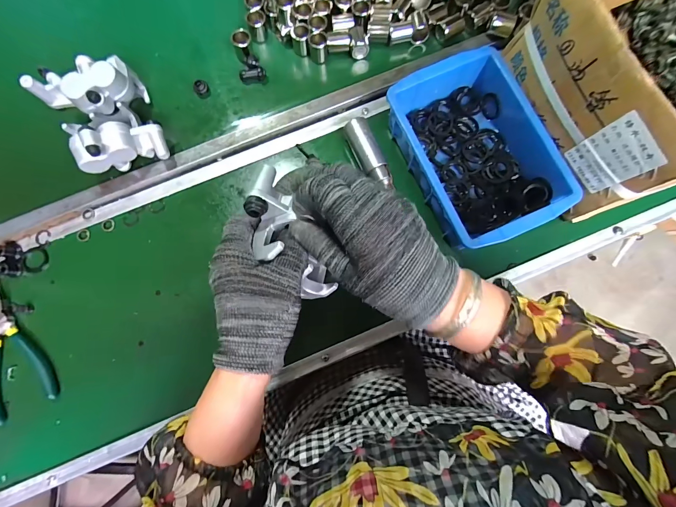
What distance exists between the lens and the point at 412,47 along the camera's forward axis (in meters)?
0.429

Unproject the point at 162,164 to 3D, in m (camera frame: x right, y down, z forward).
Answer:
(-0.218, -0.110, 0.394)

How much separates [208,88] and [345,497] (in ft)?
1.501

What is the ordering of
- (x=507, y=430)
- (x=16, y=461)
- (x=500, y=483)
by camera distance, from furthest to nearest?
(x=16, y=461) → (x=507, y=430) → (x=500, y=483)

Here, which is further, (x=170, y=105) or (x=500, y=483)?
(x=170, y=105)

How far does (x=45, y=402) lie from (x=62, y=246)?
178 millimetres

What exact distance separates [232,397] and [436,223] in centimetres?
29.0

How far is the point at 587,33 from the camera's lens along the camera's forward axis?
270mm

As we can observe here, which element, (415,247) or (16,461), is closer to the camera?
(415,247)

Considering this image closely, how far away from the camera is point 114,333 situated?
37.1 cm

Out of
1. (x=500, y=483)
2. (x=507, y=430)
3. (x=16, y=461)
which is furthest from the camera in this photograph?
(x=16, y=461)

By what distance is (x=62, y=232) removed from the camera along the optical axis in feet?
1.285

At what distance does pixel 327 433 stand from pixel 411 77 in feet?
1.228

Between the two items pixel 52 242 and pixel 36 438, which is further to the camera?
pixel 52 242

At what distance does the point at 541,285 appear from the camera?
3.673 feet

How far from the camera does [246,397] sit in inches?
8.62

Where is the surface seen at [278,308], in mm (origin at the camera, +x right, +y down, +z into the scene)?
(-42, 38, 223)

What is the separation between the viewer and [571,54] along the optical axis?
0.944 ft

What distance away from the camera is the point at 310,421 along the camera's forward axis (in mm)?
371

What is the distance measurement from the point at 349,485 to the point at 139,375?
287 millimetres

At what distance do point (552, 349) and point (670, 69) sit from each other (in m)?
0.391

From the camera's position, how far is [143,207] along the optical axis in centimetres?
39.7

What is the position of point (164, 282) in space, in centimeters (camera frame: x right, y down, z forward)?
(-20.9, 3.5, 38.2)
